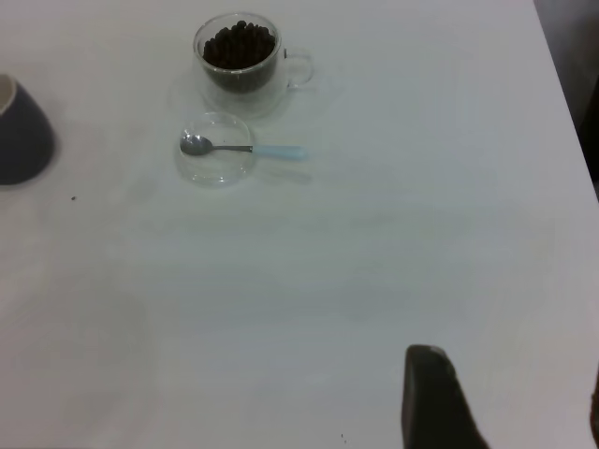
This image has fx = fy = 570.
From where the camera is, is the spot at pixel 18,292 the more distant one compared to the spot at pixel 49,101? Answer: No
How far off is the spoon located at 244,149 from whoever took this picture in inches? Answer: 22.6 in
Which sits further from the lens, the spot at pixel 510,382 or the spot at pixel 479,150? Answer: The spot at pixel 479,150
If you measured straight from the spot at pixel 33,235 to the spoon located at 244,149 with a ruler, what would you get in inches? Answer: 8.5 in
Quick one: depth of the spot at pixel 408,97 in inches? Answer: 23.7 in
